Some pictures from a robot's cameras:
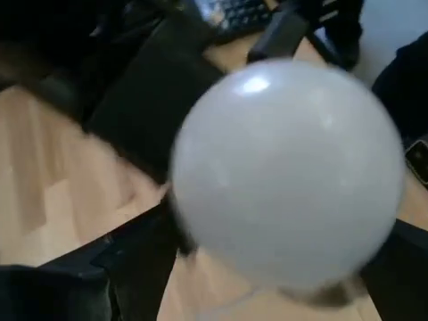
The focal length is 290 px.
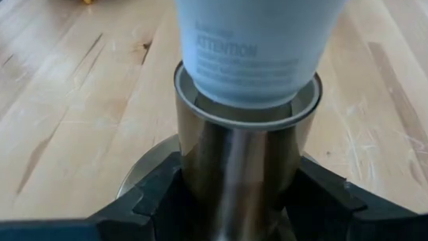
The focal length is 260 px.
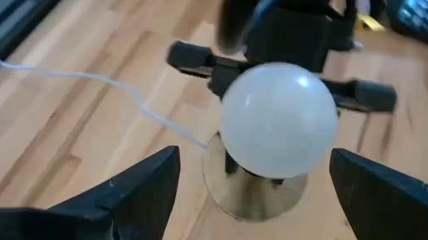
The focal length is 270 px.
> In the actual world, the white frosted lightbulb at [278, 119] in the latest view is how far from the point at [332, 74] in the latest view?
~343 mm
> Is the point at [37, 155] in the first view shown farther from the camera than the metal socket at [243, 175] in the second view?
yes
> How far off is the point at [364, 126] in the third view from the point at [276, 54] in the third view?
~291 mm
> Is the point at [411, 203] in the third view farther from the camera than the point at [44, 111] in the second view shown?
no
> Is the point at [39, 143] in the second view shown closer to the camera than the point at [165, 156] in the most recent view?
no
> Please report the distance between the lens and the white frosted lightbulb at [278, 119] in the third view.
~136 mm
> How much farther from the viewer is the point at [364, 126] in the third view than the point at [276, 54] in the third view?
~219 mm
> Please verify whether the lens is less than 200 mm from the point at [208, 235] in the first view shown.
yes
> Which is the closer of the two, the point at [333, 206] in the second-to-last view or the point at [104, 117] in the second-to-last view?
the point at [333, 206] in the second-to-last view
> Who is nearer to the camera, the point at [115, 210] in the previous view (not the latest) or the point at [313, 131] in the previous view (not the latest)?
the point at [115, 210] in the previous view (not the latest)
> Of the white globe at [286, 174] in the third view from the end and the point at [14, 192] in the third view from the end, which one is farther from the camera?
the point at [14, 192] in the third view from the end
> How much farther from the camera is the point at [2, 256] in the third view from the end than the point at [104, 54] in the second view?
148 mm
